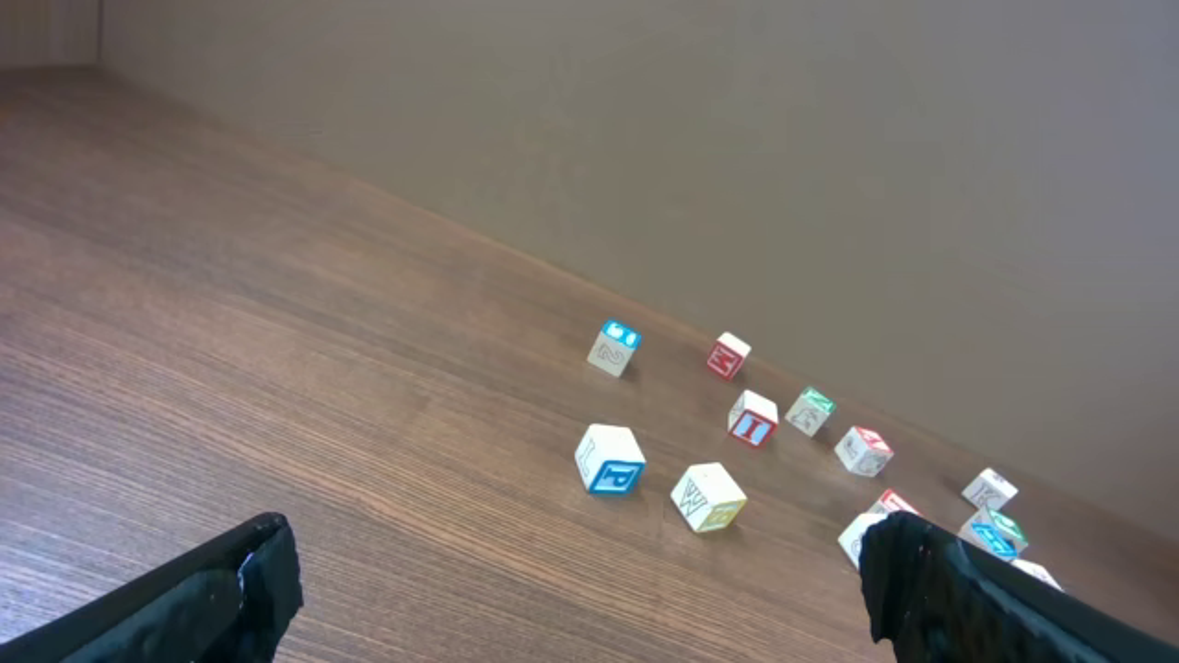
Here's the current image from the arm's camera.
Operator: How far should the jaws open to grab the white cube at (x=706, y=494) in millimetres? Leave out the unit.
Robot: 37
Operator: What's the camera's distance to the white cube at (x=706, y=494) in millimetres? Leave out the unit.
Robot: 366
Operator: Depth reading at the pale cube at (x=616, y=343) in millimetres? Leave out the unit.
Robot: 481
